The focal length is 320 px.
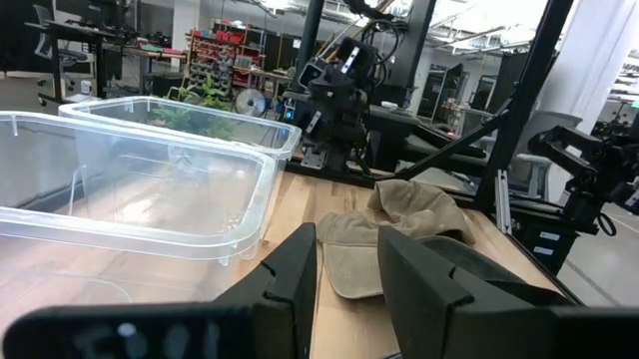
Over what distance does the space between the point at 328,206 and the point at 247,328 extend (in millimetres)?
512

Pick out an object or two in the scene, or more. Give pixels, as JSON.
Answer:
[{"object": "dark cap", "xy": [489, 269]}]

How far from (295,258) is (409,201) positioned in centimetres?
53.2

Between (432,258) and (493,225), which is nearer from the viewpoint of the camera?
(432,258)

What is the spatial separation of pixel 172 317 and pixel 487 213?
0.756 m

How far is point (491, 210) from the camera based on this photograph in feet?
2.264

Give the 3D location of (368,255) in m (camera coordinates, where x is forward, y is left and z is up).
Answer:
(0.436, -0.063, -0.099)

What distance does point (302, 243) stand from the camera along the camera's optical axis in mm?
88

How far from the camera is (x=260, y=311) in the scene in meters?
0.040

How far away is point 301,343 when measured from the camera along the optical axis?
0.073 metres

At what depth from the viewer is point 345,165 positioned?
711 millimetres

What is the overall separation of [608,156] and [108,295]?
34.16 inches

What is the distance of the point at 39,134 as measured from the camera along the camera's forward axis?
1.109 feet

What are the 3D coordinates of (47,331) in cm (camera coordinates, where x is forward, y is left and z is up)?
(3.6, 3.1, -1.7)

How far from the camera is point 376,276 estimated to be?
0.398 metres

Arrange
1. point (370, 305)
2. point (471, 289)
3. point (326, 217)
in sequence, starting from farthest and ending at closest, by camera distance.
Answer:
point (326, 217)
point (370, 305)
point (471, 289)

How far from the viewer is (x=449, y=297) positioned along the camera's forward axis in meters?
0.062

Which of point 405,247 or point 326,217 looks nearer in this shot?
point 405,247
